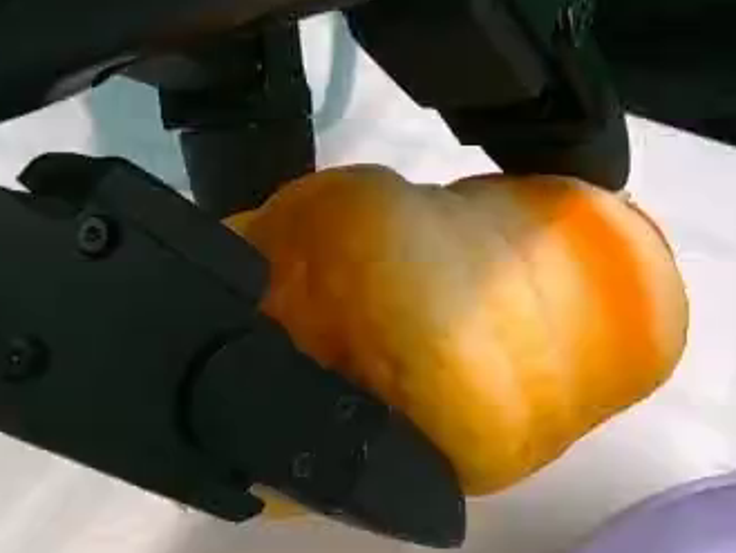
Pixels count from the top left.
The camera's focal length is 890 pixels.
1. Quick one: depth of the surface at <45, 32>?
Approximately 6.4 cm.
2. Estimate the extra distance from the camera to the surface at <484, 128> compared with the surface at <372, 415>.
Around 3.1 cm deeper.
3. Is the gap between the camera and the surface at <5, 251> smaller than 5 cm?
No
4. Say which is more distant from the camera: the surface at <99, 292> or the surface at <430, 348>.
the surface at <430, 348>
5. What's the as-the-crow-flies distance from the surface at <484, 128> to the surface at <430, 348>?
roughly 4.3 cm
